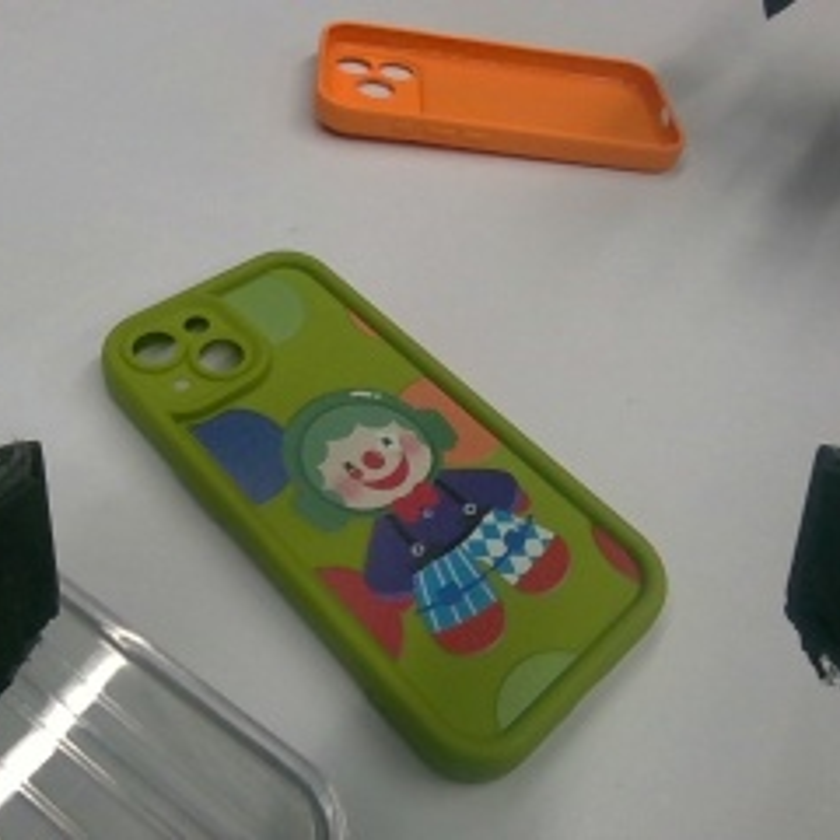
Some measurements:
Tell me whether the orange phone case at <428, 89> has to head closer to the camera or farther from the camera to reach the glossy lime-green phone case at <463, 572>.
Closer
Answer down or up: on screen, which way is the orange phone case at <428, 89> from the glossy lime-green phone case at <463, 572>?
Up
